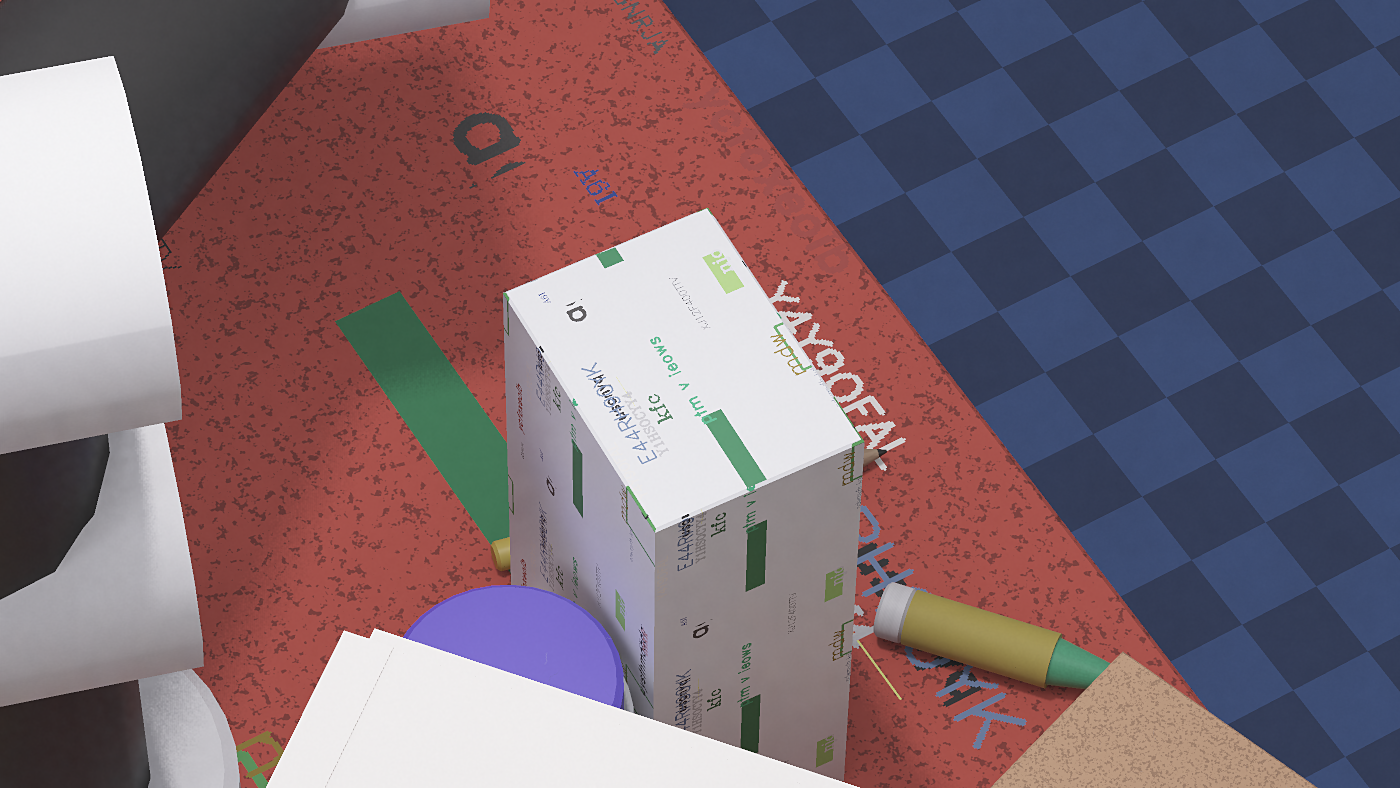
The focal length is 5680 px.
(1) What's the distance from my viewpoint to the box at (689, 489), in feet?
Solution: 4.8
(2) Estimate the distance that separates the marker at (983, 639) and the box at (689, 489). Report lengths in feet.
Solution: 0.6
(3) Which is nearer to the camera, would you say: point (944, 18) or the marker at (983, 639)?
Solution: marker at (983, 639)
